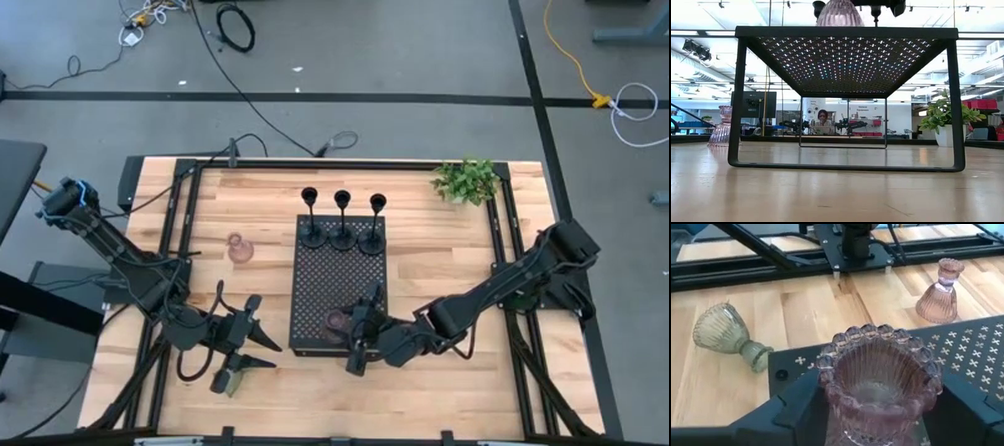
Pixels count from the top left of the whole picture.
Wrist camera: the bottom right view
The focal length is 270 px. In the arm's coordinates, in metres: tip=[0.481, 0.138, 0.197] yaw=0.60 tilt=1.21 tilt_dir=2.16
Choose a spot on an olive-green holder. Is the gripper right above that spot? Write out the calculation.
Olive-green holder: at (728, 333)
Where the gripper would land: (875, 371)
Gap right in the picture ≈ -0.167 m
Gap up in the picture ≈ 0.190 m
Picture right, in the arm's axes = (cos(yaw), sin(yaw)) = (cos(0.60), sin(0.60)) = (0.825, 0.565)
Picture up, in the arm's axes = (-sin(yaw), cos(yaw)) = (-0.565, 0.825)
Move = gap right × picture right + gap up × picture up = -0.167 × (0.825, 0.565) + 0.190 × (-0.565, 0.825) = (-0.245, 0.062) m
New position = tip + move = (0.481, 0.138) + (-0.245, 0.062) = (0.236, 0.200) m
Distance to move = √((-0.245)² + 0.062²) = 0.253 m
Lined up (within 0.02 m)? 0.253 ≥ 0.02, so no
